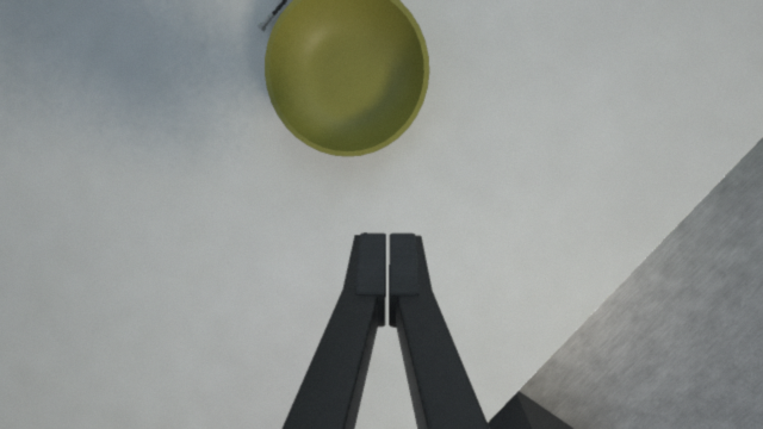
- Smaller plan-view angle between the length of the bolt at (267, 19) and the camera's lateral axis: 43 deg
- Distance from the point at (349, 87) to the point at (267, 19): 6.2 centimeters
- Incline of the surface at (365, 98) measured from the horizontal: 0 deg
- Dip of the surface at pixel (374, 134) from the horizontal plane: 51 deg
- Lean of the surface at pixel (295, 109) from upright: 37 deg
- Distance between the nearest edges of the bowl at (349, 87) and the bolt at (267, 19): 2.1 centimeters
